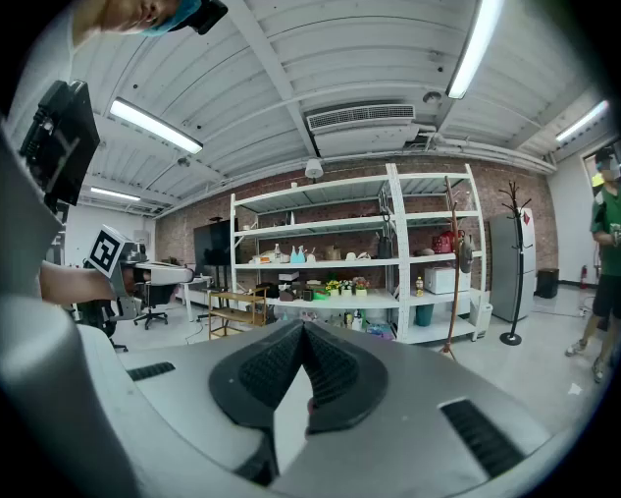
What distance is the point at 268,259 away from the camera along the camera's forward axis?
1.851m

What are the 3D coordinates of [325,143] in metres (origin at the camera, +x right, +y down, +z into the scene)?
(0.203, -1.396, 1.748)

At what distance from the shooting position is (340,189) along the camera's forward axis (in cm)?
167.3

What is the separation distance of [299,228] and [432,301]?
1578 millimetres

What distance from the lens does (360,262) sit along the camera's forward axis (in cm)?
140.9

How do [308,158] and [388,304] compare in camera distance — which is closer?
[388,304]

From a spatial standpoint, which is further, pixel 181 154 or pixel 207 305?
pixel 207 305

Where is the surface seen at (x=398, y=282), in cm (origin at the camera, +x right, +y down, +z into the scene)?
(123.1, 46.3, 189.5)

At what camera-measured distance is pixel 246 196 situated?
2.582 meters

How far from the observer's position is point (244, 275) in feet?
8.386

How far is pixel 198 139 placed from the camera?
1602 mm

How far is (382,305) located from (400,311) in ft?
0.670

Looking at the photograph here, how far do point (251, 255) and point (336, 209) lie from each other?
1640 millimetres

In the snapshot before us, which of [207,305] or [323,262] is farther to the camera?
[207,305]

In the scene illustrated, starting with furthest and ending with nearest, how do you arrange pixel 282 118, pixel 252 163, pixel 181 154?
pixel 252 163 > pixel 181 154 > pixel 282 118

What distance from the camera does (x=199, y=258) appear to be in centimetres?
238.2

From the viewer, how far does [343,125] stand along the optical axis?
1505 millimetres

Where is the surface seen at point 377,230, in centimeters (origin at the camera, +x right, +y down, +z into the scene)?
(92.5, -25.8, 197.3)

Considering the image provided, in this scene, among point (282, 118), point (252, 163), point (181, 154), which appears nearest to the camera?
point (282, 118)

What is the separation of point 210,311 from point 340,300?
158.5 centimetres

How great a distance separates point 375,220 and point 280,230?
100.9 centimetres

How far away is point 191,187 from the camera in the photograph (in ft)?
9.822

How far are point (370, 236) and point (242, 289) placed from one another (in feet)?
6.385
